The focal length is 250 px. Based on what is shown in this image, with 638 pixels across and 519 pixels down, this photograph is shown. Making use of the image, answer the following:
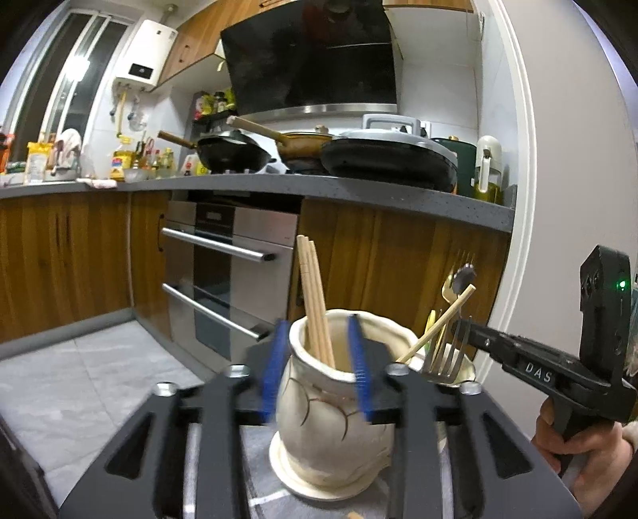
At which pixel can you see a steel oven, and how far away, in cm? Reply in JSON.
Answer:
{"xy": [227, 272], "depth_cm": 67.2}

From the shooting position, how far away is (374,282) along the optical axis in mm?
485

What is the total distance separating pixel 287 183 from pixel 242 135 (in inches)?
26.22

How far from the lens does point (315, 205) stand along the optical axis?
0.52 metres

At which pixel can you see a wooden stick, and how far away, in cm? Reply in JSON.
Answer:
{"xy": [447, 315], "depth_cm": 11.6}

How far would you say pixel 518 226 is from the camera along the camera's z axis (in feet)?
0.93

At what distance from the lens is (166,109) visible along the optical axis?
1214 mm

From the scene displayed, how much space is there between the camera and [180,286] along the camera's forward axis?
80.8cm

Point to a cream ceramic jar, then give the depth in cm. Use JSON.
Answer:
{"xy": [330, 415], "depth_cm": 11.3}

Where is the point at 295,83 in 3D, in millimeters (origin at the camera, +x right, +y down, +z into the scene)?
(-114, -865, 944)

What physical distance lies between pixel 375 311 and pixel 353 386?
1.312 ft

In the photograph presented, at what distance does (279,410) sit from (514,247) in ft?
1.26

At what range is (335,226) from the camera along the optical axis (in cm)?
50.7

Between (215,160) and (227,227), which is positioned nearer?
(227,227)

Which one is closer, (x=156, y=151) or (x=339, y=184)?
(x=339, y=184)

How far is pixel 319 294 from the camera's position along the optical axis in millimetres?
162

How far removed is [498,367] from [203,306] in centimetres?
76.3

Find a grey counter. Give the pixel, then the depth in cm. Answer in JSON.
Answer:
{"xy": [358, 196], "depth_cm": 44.8}

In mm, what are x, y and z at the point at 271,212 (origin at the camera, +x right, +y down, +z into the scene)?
(-114, -124, 574)

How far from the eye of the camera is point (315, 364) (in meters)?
0.12

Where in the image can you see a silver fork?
(442, 359)

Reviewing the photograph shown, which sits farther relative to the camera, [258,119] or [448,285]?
[258,119]
